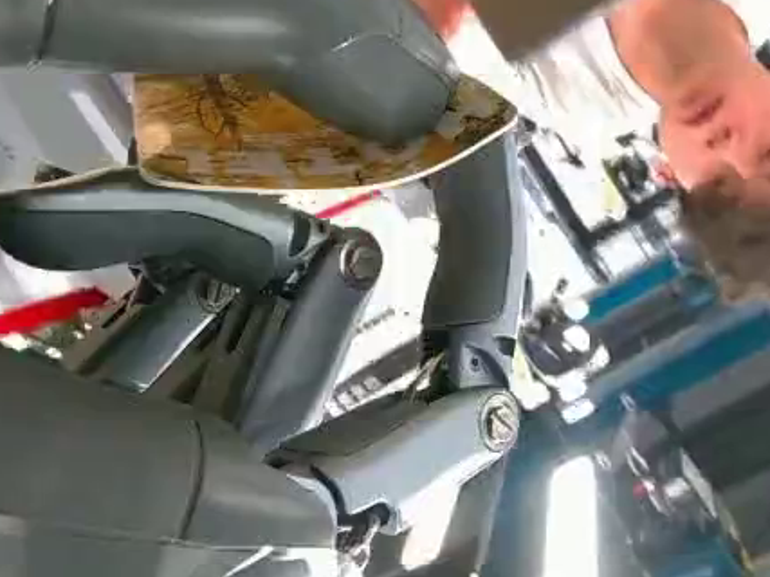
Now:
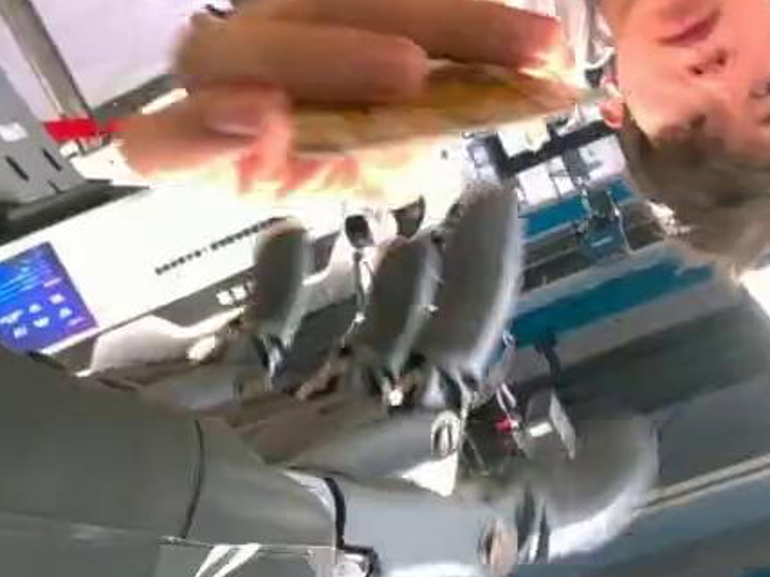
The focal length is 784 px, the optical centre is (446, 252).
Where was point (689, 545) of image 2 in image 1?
out of view
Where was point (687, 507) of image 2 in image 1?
out of view
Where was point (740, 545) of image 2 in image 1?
out of view
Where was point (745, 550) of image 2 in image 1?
out of view
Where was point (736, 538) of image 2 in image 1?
out of view
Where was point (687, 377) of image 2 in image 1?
out of view
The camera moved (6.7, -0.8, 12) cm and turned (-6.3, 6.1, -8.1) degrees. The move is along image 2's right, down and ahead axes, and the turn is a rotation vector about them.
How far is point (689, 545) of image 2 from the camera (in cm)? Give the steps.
Match in image 1: out of view, so can't triangulate
Depth ~ 234.2 cm
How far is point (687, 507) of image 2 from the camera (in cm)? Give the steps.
Match in image 1: out of view, so can't triangulate
Depth ~ 230.2 cm
